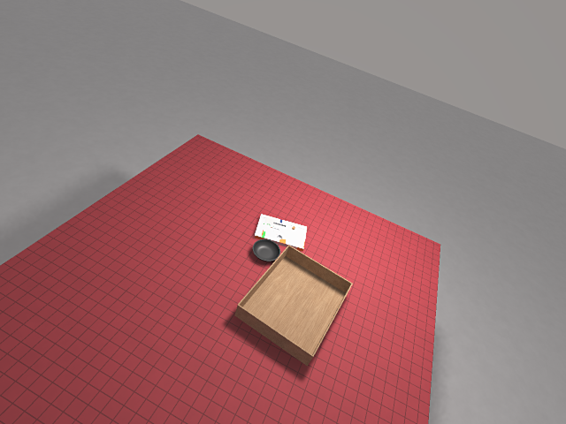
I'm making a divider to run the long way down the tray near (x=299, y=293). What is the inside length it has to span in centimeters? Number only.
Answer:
26.6
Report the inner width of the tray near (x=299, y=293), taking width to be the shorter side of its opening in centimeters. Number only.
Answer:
21.9
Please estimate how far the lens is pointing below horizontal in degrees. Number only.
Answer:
41
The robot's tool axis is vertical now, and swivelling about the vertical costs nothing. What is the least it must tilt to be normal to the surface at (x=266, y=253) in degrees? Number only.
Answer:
1
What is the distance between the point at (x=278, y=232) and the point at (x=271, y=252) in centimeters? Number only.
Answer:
8.5
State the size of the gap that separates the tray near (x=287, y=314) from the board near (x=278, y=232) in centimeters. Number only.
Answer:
3.9
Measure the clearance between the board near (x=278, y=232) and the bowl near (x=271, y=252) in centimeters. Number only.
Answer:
1.3
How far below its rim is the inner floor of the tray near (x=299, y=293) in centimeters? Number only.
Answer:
5.0
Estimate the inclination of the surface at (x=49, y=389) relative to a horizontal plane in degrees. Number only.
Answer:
0
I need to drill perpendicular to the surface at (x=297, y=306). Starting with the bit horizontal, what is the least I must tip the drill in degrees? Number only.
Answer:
90
